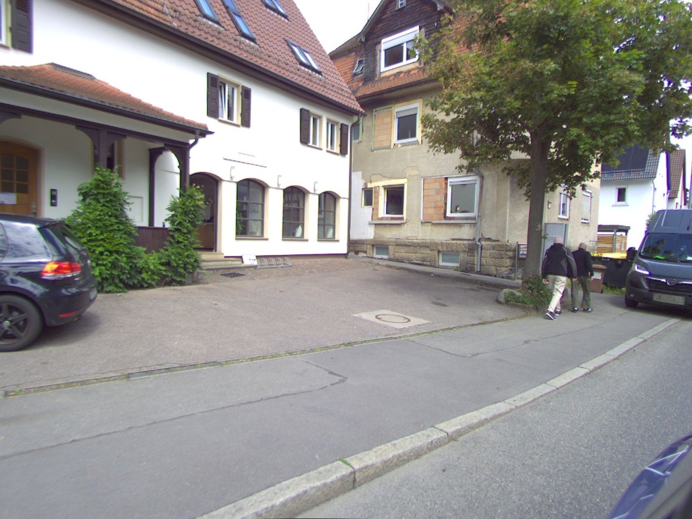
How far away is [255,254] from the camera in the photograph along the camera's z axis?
13.3 metres

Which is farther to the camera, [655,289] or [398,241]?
[398,241]

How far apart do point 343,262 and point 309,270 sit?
2456 mm

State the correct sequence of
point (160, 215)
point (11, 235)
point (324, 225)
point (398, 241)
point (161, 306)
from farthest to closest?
point (398, 241) > point (324, 225) > point (160, 215) > point (161, 306) > point (11, 235)

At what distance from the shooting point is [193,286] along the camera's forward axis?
9.06 m

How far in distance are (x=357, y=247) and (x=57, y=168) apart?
1421 centimetres

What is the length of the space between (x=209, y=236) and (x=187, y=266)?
5708 mm

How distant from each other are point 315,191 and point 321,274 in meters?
4.19

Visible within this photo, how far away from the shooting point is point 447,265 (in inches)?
710

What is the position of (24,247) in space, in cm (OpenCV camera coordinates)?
(-364, -13, 459)

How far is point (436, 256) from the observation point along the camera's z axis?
60.2 ft

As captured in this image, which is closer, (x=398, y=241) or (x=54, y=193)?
(x=54, y=193)

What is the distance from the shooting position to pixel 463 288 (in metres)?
12.2

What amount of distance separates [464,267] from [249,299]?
11320 mm

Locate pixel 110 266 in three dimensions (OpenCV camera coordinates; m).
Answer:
(-4.43, 0.13, 7.76)

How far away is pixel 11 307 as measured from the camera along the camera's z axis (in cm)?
454

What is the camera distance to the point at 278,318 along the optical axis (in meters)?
7.22

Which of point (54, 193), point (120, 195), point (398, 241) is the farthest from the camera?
point (398, 241)

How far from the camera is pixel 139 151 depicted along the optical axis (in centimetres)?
1005

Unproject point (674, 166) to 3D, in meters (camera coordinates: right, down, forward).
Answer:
(30.15, -8.28, 41.87)

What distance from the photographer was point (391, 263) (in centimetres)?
1775

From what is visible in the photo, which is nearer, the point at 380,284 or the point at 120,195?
the point at 120,195

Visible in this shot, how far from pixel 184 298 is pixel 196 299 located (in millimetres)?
202
